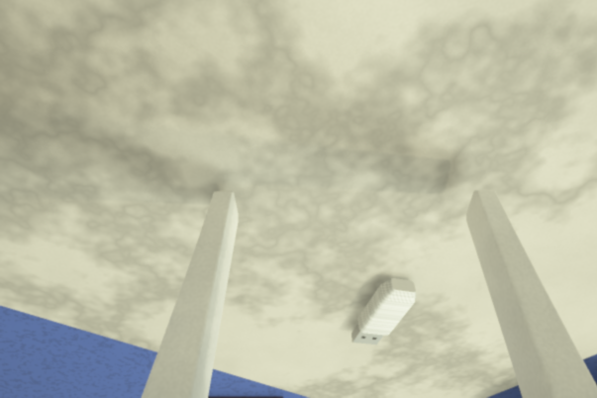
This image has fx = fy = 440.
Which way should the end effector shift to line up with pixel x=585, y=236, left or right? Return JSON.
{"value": "right"}

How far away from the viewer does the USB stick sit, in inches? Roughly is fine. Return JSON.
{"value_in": 7}

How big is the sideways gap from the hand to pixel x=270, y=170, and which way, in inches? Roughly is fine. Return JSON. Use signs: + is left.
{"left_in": 1}

